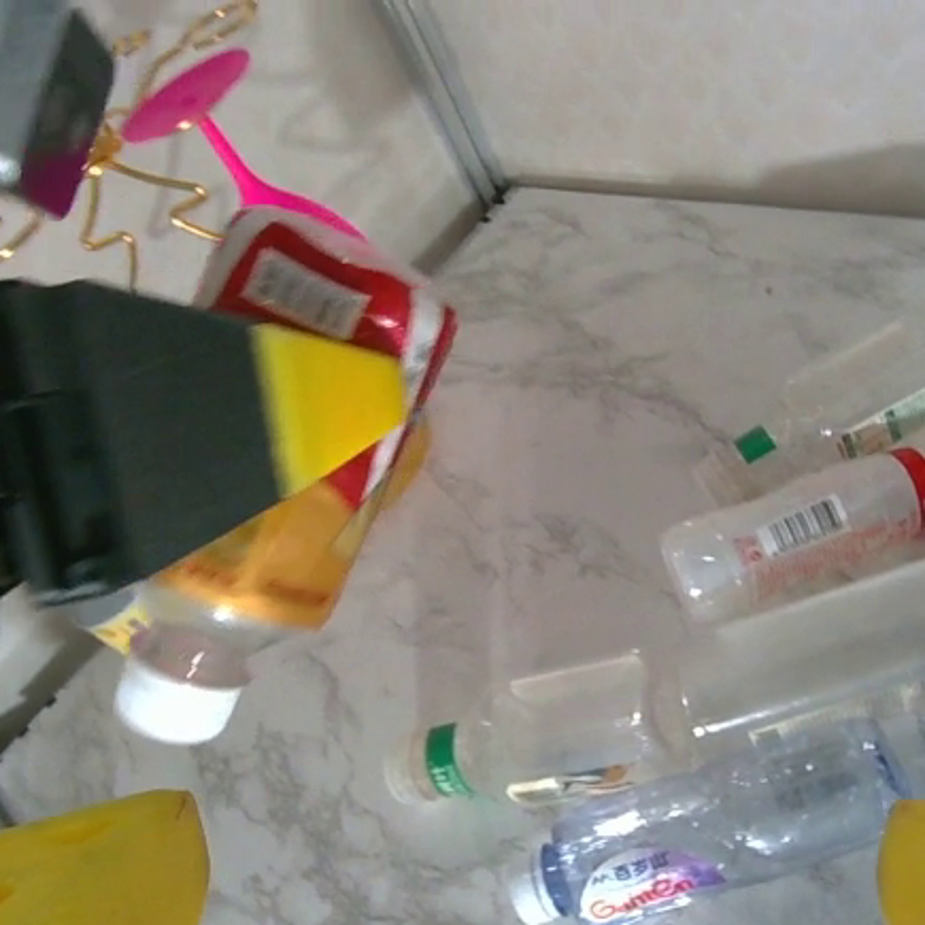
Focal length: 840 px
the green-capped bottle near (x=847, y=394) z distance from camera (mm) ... 469
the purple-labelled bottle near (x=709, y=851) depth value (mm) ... 359
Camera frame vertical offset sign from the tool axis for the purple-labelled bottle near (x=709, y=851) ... down
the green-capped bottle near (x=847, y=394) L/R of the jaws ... right
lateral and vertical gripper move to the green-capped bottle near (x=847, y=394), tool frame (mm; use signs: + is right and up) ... 169, -61
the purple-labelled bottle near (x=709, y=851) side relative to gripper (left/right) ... right
